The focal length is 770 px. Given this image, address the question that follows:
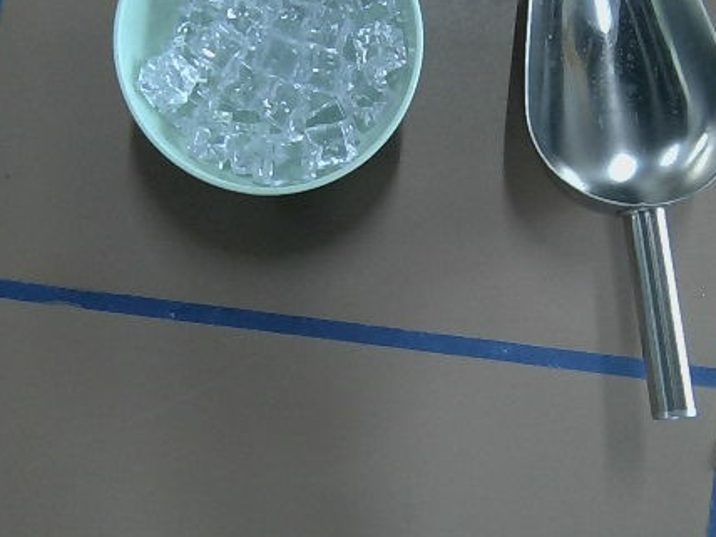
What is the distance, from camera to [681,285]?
15.32 inches

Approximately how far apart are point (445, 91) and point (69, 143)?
7.63 inches

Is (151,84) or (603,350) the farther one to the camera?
(603,350)

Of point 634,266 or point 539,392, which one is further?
point 539,392

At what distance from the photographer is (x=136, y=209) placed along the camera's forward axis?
0.40 meters

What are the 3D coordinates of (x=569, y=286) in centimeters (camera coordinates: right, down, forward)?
(10.8, 0.9, 39.1)

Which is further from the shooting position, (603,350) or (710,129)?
(603,350)

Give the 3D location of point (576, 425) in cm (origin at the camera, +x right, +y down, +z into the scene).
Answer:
(11.1, 8.0, 38.8)

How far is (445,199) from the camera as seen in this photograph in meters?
0.40

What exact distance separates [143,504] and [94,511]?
0.03 meters

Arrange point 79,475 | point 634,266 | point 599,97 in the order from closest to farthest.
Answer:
point 634,266
point 599,97
point 79,475

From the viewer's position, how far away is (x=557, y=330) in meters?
0.39

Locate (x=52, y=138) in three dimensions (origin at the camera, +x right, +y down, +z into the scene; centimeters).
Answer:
(-15.5, -6.6, 40.2)

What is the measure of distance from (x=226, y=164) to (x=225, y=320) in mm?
80

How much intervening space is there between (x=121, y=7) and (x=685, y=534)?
37.0 cm

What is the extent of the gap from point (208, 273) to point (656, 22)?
9.99 inches

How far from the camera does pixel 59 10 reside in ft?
1.33

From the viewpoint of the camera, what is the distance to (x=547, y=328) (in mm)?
390

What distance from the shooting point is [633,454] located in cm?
38.7

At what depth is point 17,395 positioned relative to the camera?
39.8 cm

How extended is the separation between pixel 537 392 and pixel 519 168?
115 millimetres

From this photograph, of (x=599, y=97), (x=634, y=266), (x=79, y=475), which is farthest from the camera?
(x=79, y=475)

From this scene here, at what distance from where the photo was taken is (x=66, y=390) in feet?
1.30
